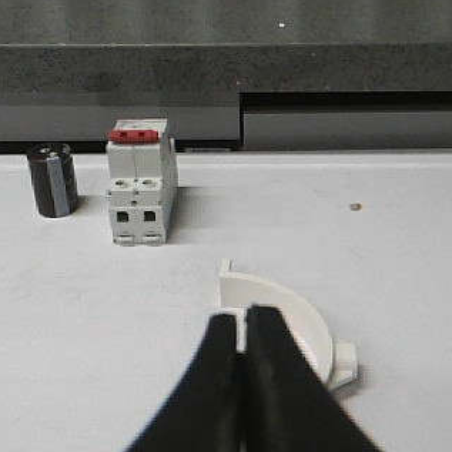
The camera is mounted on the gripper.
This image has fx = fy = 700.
how far away is the black cylinder near (53, 178) from the camera in this shot
48.3 cm

What's the distance from my viewpoint to the red switch near (141, 184)?
44.9 cm

How big is the red switch near (141, 184) along its longest side?
8.3 cm

